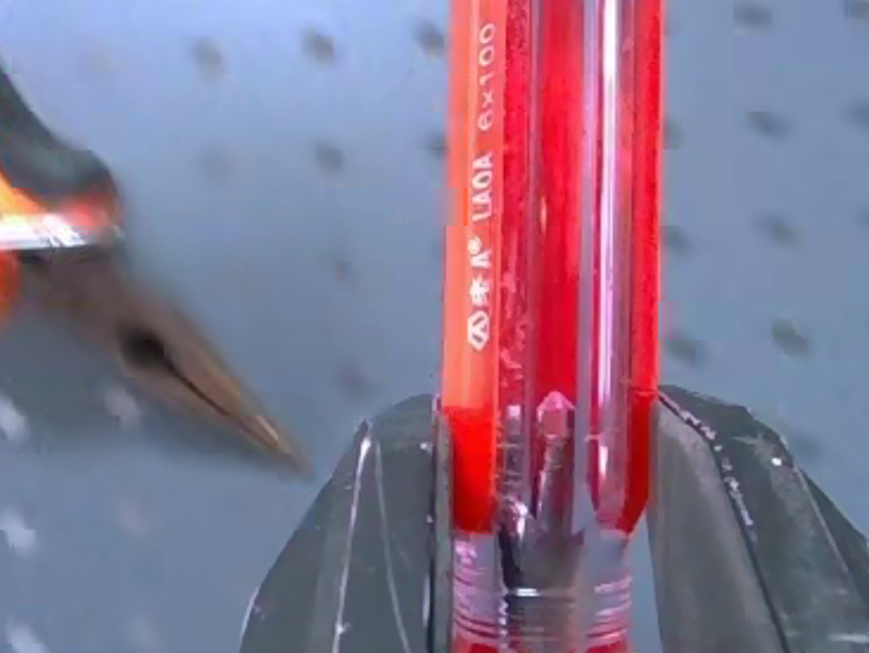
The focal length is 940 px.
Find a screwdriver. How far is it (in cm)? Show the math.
Position in the image: (554, 119)
Opposite edges: (442, 386), (656, 389)
Size in the image = √((656 - 442)² + (389 - 386)²) = 214 px
True size ≈ 2.3 cm
Depth = focal length · true size / size in the image = 940 · 2.3 / 214 = 10.1 cm
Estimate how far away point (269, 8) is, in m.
0.18
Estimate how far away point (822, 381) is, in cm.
19.2
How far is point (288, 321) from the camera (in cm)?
17.4
